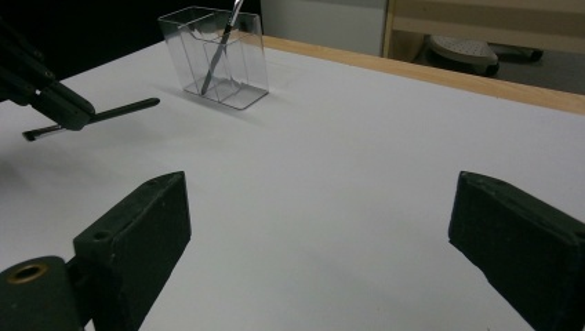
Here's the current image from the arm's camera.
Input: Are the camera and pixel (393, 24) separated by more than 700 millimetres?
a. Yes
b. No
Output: a
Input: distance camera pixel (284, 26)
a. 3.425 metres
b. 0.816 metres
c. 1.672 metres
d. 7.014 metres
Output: c
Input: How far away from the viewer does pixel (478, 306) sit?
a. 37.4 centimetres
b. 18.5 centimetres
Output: b
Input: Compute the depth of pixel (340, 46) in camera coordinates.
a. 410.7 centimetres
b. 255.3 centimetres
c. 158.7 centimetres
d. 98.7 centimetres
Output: c
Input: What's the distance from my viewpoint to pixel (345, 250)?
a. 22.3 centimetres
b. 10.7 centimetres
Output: a
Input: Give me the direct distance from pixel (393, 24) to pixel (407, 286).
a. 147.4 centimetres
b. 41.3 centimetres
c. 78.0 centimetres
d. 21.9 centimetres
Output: a
